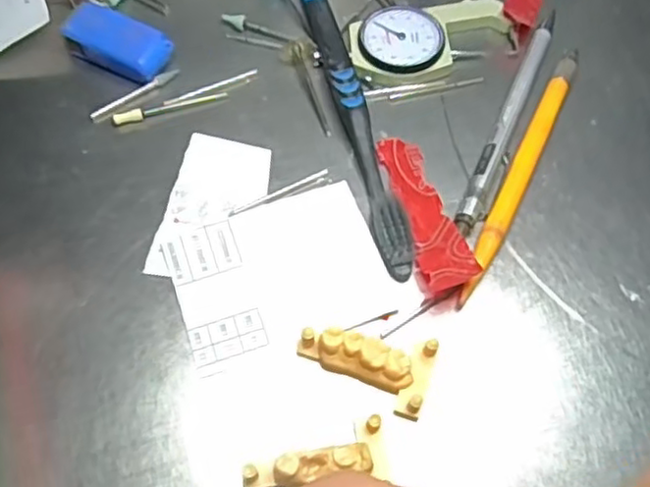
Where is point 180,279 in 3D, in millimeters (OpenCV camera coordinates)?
(-53, 13, 248)

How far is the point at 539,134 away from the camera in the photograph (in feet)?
0.905

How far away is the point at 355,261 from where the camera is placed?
0.253 metres

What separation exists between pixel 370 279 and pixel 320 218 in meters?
0.032

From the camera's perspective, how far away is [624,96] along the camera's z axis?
293mm

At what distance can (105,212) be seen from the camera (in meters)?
0.266

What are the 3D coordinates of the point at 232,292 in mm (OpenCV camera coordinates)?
(-34, 18, 247)

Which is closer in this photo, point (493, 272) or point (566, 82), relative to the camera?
point (493, 272)

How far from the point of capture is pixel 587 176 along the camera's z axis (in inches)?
10.79

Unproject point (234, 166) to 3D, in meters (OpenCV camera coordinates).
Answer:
(-0.036, -0.031, 0.271)

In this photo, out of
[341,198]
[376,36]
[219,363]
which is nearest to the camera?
[219,363]

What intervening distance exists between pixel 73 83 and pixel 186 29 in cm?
5.6

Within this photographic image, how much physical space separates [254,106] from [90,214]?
82mm

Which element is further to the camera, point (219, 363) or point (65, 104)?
point (65, 104)

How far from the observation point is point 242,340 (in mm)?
240

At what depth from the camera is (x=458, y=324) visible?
244 millimetres

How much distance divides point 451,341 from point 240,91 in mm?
140

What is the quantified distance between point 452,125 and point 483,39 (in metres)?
0.053

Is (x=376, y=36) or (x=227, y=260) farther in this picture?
(x=376, y=36)

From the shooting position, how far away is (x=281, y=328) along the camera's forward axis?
0.242 metres

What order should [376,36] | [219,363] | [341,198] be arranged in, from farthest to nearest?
[376,36] → [341,198] → [219,363]

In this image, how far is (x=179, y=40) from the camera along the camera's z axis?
306 mm

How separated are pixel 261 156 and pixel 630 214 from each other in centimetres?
14.8
